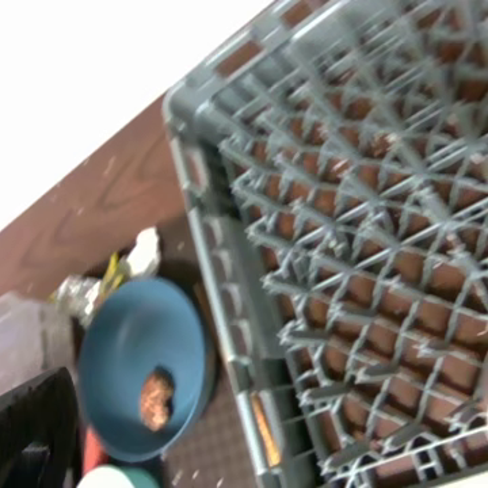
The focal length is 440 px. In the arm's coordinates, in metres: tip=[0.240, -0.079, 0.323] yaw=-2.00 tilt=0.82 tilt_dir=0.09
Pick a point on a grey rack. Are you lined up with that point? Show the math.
Grey rack: pixel (321, 110)
Going straight down, the gripper lands at: (484, 371)
Error right in the picture ≈ -0.151 m
Error up in the picture ≈ 0.280 m
Picture right, in the arm's axes = (cos(yaw), sin(yaw)) = (cos(-2.00), sin(-2.00)) = (-0.416, -0.909)
Picture up, in the arm's axes = (-sin(yaw), cos(yaw)) = (0.909, -0.416)
Move = error right × picture right + error up × picture up = -0.151 × (-0.416, -0.909) + 0.280 × (0.909, -0.416) = (0.317, 0.021) m
Target = tip + move = (0.240, -0.079) + (0.317, 0.021) = (0.557, -0.058) m
Length of the move = √(0.317² + 0.021²) = 0.318 m
Lined up (within 0.02 m)? 0.318 ≥ 0.02, so no
